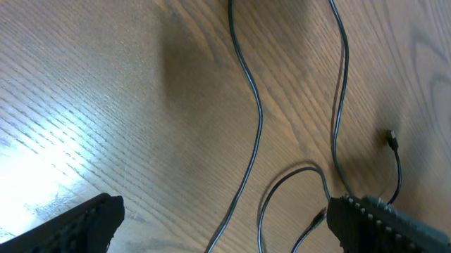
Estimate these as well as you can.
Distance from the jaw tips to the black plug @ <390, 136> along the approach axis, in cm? Around 24.7 cm forward.
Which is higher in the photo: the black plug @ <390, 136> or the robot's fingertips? In the photo, the black plug @ <390, 136> appears higher than the robot's fingertips.
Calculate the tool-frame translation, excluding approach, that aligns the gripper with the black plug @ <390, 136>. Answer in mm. It's 260 mm right and 100 mm down.
